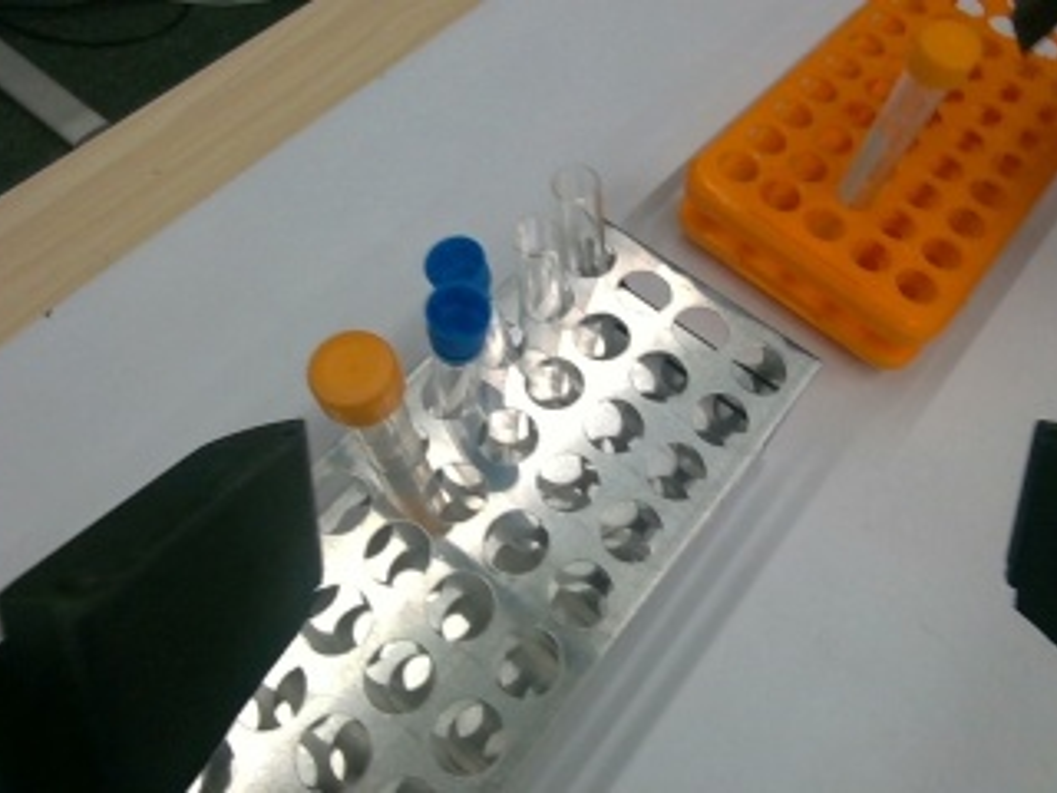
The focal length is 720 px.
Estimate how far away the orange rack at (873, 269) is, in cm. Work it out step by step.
True size ≈ 12.3 cm
Edges: (802, 60), (1022, 218)
Apparent size = √((1022 − 802)² + (218 − 60)²) = 271 px
Distance from the camera = focal length × true size ÷ apparent size = 720 × 12.3 ÷ 271 = 32.7 cm
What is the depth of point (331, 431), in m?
0.293
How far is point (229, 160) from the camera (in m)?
0.380
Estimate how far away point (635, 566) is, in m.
0.204
